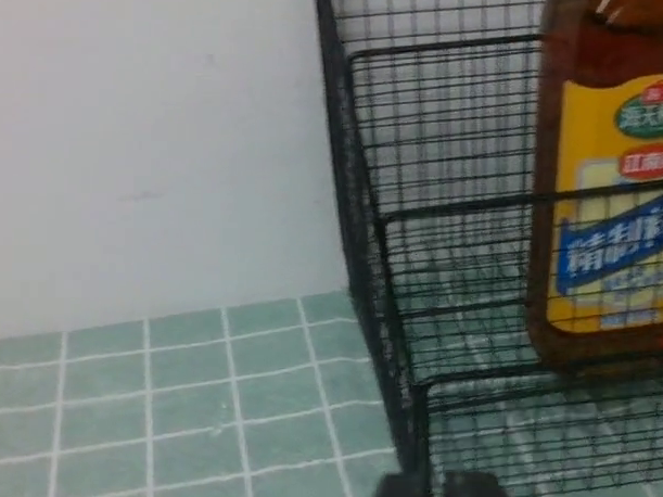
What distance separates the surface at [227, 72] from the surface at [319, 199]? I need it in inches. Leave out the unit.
3.8
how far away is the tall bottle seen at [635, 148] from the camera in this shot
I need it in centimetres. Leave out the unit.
41.6
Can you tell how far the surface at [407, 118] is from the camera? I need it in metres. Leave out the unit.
0.578
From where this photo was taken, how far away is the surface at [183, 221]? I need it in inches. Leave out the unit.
23.4
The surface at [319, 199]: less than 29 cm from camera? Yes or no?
no
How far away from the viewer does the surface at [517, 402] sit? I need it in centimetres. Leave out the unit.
53.1
